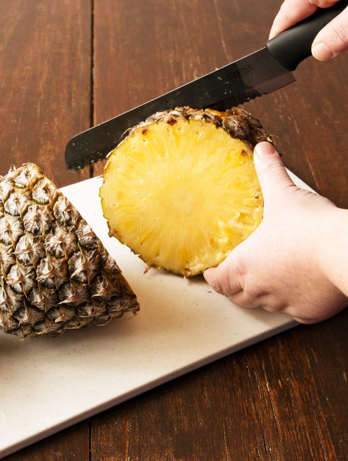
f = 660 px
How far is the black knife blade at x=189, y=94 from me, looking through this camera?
about 48.8 cm
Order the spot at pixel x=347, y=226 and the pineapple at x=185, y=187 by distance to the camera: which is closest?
the spot at pixel x=347, y=226
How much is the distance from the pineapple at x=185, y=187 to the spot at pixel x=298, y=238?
about 9.4 cm
